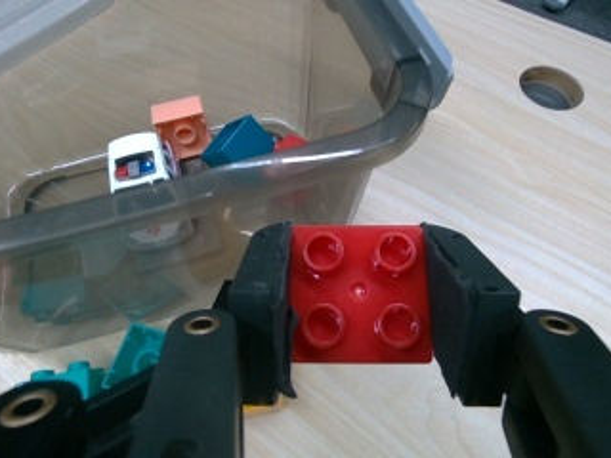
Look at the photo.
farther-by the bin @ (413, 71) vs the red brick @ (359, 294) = 5 cm
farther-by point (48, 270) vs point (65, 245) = 3 cm
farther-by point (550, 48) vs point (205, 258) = 17 cm
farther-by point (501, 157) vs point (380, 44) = 13 cm
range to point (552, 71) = 33 cm
